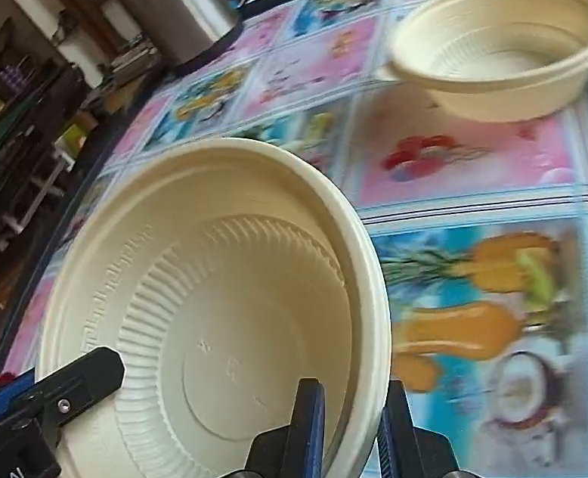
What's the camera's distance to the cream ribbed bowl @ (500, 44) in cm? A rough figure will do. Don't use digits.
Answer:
thirty centimetres
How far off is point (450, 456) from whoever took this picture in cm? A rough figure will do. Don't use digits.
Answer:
eight centimetres
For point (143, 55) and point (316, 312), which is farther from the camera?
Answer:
point (143, 55)
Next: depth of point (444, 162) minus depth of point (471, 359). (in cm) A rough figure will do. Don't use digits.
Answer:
eight centimetres
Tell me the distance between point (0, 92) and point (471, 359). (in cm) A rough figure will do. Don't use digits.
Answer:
three hundred seventy-nine centimetres
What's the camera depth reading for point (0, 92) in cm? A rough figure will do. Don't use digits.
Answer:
two hundred ninety-two centimetres
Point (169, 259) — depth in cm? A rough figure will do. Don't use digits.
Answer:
nineteen centimetres
